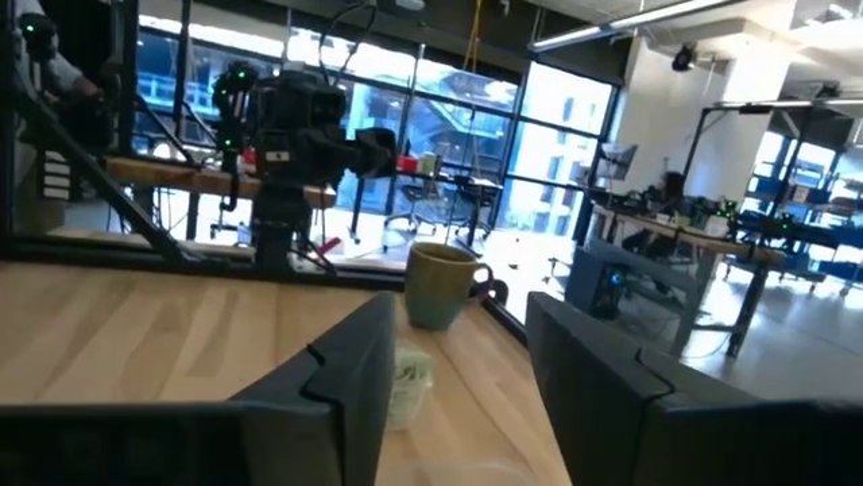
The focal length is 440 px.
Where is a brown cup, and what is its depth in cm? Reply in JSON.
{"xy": [441, 265], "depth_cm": 60.8}
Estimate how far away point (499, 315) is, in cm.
73.9
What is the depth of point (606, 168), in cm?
443.3
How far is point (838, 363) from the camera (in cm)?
352.8
